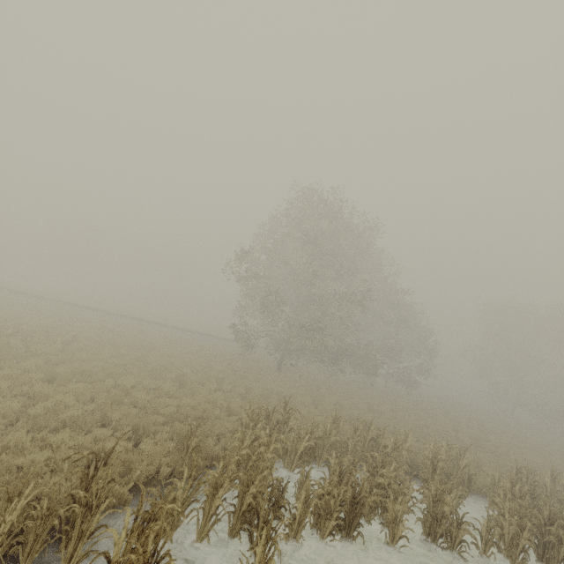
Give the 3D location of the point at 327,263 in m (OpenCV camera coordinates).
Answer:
(3.85, -1.53, 23.95)

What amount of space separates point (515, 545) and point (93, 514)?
1070 centimetres

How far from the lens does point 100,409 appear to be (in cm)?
938

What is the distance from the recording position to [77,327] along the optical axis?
67.4 ft

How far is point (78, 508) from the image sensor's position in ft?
14.8

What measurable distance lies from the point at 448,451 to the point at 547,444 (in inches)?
1021

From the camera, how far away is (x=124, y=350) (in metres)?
18.9

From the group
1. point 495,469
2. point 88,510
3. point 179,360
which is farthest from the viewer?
point 179,360

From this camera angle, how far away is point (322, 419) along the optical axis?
14781 mm

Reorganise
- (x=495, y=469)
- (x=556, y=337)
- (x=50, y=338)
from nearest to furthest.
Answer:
(x=495, y=469) < (x=50, y=338) < (x=556, y=337)

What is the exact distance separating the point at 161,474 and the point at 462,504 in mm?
10277

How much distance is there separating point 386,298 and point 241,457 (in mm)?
27272

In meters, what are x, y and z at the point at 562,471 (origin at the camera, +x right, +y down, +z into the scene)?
(18.77, 12.64, 18.86)

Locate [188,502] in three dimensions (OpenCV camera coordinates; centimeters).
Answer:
(-194, 456, 582)

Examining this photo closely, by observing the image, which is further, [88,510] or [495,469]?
[495,469]

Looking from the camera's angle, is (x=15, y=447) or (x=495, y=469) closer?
(x=15, y=447)

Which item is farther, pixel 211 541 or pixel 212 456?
pixel 212 456

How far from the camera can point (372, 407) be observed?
22.5 m

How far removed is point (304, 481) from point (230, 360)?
17.5m

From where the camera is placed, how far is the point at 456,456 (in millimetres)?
12133
